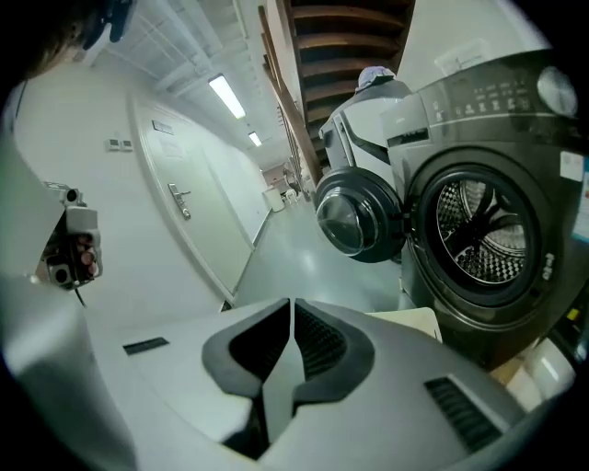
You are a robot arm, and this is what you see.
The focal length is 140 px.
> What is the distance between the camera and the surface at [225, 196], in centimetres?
179.2 centimetres.
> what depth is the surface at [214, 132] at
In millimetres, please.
2075 millimetres.
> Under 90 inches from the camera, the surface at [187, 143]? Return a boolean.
True
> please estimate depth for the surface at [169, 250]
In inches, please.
28.4 inches.
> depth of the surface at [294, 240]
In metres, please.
1.877 metres.
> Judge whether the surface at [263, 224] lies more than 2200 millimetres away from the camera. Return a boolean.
True
